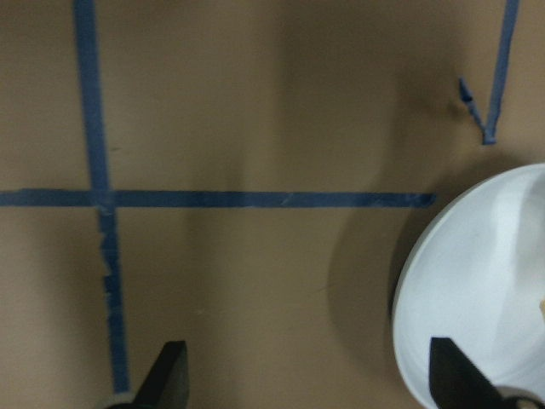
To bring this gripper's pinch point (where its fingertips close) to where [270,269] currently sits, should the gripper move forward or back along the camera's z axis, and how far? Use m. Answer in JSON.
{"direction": "forward", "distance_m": 0.089}

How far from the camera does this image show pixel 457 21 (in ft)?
0.775

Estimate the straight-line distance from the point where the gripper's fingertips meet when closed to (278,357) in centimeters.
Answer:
11.7

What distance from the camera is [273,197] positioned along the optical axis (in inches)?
9.37

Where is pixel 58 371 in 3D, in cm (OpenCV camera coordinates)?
(-13.0, 10.0, 23.7)

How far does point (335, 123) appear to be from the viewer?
0.771ft

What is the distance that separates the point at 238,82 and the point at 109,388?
0.664ft

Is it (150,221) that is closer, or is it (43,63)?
(43,63)

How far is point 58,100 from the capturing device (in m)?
0.199

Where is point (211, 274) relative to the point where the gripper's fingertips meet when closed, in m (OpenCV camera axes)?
(-0.051, -0.015, 0.082)

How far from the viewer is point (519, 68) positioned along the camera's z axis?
25.4 cm

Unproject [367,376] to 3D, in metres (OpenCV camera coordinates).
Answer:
(0.068, 0.125, 0.290)

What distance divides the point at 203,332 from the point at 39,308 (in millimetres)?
95

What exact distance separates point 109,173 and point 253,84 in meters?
0.092

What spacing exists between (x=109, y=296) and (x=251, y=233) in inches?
3.58

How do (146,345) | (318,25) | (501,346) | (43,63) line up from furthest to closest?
1. (501,346)
2. (146,345)
3. (318,25)
4. (43,63)

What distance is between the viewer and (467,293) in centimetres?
28.9

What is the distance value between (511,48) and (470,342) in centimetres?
21.1

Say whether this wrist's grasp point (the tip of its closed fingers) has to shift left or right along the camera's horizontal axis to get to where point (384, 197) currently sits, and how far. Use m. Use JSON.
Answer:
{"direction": "right", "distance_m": 0.058}

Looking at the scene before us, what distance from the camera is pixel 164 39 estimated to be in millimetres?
203

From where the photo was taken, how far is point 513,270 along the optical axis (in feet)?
0.961

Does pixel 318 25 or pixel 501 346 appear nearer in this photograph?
pixel 318 25

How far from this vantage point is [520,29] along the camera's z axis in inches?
9.74

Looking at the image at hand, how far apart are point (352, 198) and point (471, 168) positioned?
0.086 meters

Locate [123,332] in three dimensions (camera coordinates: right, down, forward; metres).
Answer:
(-0.091, 0.077, 0.239)

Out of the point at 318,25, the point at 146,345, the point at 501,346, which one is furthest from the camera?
the point at 501,346

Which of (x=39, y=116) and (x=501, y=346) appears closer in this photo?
(x=39, y=116)
